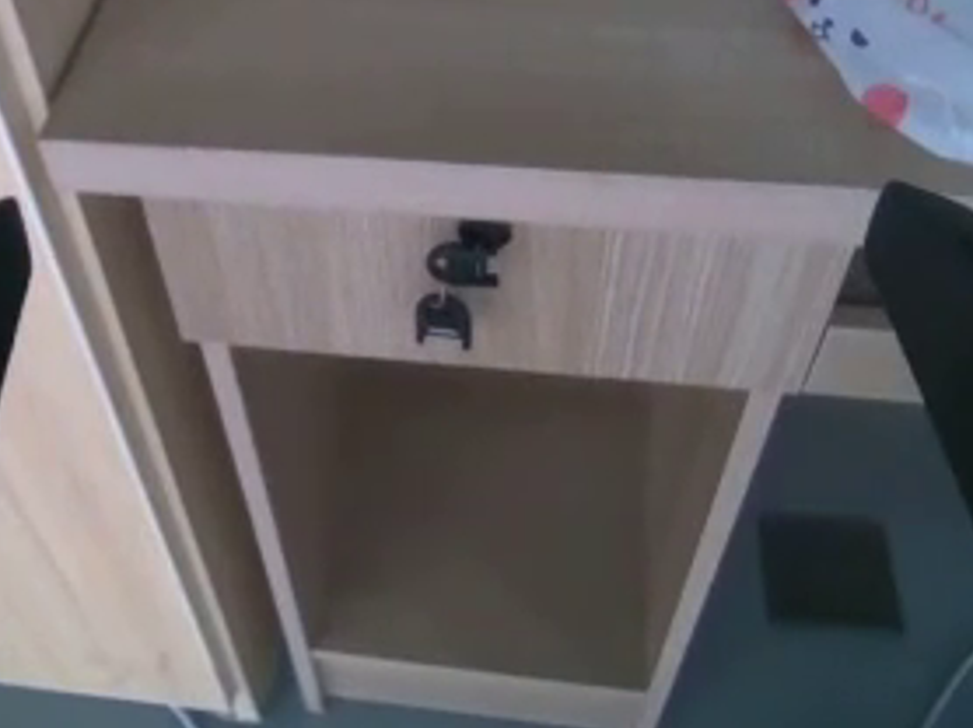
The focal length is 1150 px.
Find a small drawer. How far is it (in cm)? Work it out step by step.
Location: (691, 309)
Edge pixels: (165, 274), (825, 318)
Size in the image = sqrt((825 - 165)^2 + (318 - 274)^2) = 661 px
Actual size: about 28.7 cm
Distance = focal length * actual size / size in the image = 1150 * 28.7 / 661 = 49.9 cm
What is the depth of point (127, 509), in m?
0.667
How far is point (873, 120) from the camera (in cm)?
43.4
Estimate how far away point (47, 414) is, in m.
0.598
